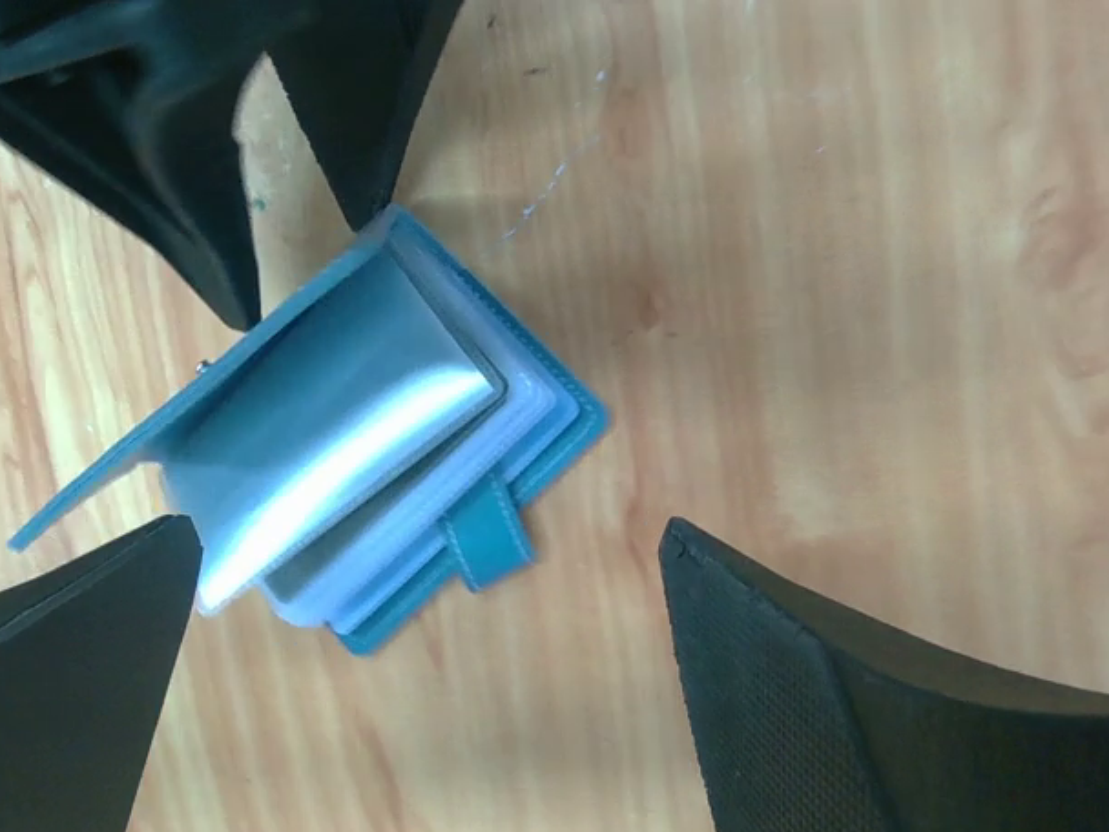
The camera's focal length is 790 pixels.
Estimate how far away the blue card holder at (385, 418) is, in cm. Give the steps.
Real span ≈ 11.1 cm
Edge pixels: (199, 610), (525, 329)
Apparent span = √((525 - 199)² + (610 - 329)²) = 430 px
Depth = focal length · real span / apparent span = 790 · 11.1 / 430 = 20.4 cm
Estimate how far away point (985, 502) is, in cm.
19.9
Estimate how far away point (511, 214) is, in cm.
21.6
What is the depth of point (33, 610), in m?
0.10
